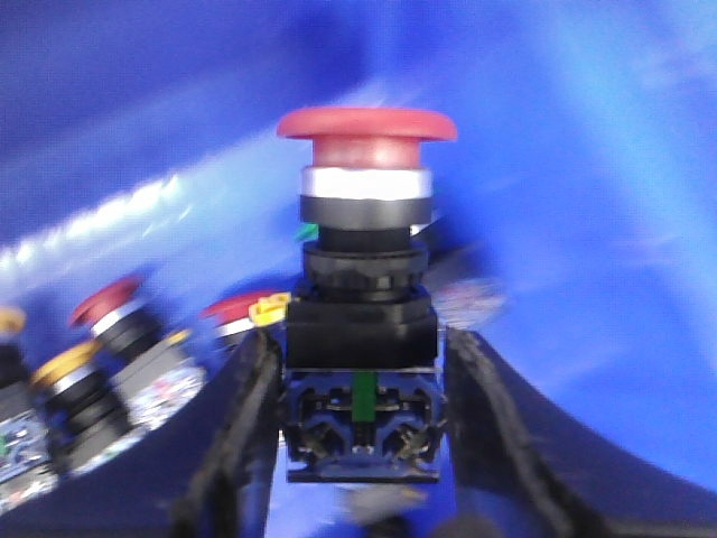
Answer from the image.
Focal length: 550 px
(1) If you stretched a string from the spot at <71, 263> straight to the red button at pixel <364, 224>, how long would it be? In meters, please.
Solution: I get 0.266 m.
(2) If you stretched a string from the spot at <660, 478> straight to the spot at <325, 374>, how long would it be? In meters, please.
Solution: I get 0.063 m.
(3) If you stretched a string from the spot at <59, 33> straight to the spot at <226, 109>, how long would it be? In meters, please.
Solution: I get 0.110 m.
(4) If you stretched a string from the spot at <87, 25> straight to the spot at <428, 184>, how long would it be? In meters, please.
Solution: I get 0.210 m.
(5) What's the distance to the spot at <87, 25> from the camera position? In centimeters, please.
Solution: Roughly 24.9 cm from the viewpoint.
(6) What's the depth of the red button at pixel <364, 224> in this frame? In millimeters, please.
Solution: The depth is 107 mm.
